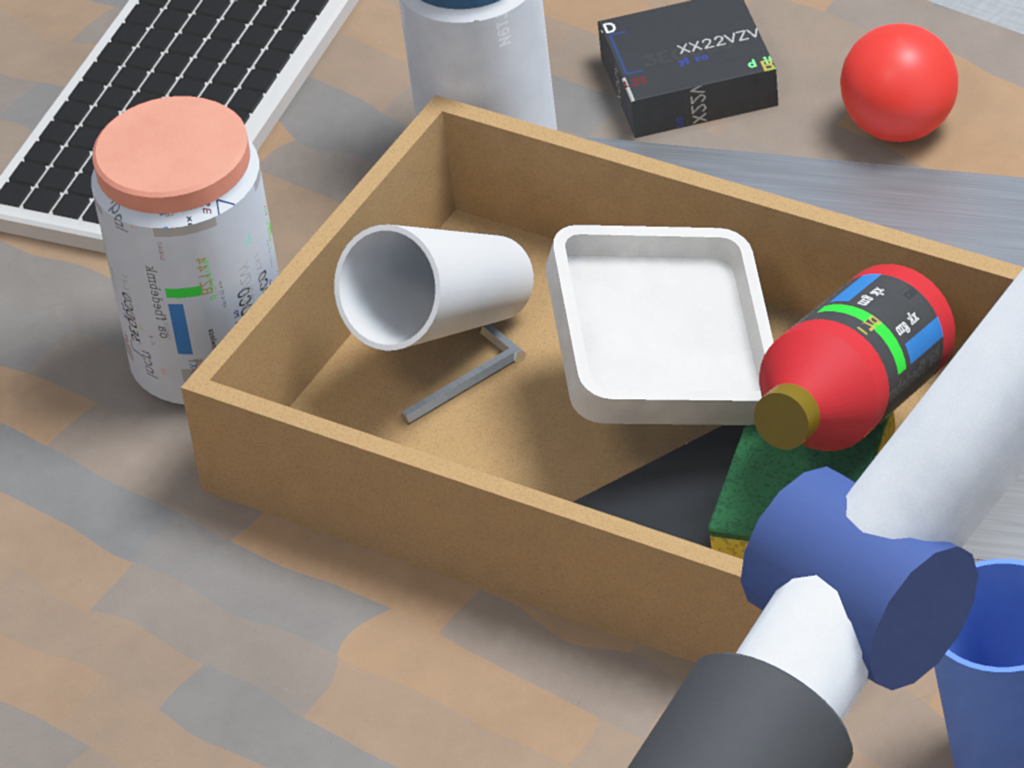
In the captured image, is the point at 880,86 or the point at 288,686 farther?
the point at 880,86

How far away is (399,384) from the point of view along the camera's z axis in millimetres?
2233

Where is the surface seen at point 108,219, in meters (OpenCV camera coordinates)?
(-0.211, -0.086, 2.164)

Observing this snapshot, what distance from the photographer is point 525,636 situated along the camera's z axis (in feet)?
6.86

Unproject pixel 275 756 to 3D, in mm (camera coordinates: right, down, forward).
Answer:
(-117, 185, 2048)

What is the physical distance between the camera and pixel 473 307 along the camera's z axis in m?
2.19

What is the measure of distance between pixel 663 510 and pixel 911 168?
0.31m

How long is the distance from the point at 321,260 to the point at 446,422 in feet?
0.36

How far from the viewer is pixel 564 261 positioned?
7.065ft

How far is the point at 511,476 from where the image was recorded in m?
2.17

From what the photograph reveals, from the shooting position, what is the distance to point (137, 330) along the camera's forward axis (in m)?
2.21

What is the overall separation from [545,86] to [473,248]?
15.9 cm

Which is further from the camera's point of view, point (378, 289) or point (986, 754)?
point (378, 289)

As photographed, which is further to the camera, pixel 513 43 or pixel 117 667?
pixel 513 43

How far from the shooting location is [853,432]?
2057 millimetres

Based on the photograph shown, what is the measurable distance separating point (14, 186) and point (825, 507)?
0.80 meters

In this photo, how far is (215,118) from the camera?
2.18 meters
